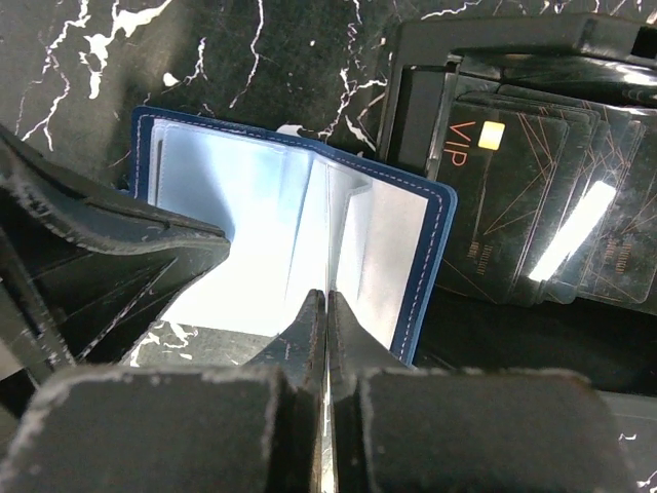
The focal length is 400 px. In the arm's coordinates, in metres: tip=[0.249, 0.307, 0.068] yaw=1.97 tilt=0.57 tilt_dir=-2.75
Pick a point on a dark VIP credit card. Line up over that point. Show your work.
Dark VIP credit card: pixel (500, 153)
Where the gripper would land: (329, 267)
Offset right in the image ≈ 0.074 m
Offset up in the image ≈ 0.050 m
Image right, in the arm's axes = (cos(yaw), sin(yaw)) = (cos(1.97), sin(1.97)) = (-0.389, 0.921)
Image up, in the arm's axes = (-sin(yaw), cos(yaw)) = (-0.921, -0.389)
Move = offset right × image right + offset up × image up = 0.074 × (-0.389, 0.921) + 0.050 × (-0.921, -0.389) = (-0.075, 0.049) m
Goal = tip + move = (0.249, 0.307) + (-0.075, 0.049) = (0.174, 0.356) m
Length of the move = √((-0.075)² + 0.049²) = 0.090 m
Already lined up (within 0.02 m)? 0.090 ≥ 0.02, so no
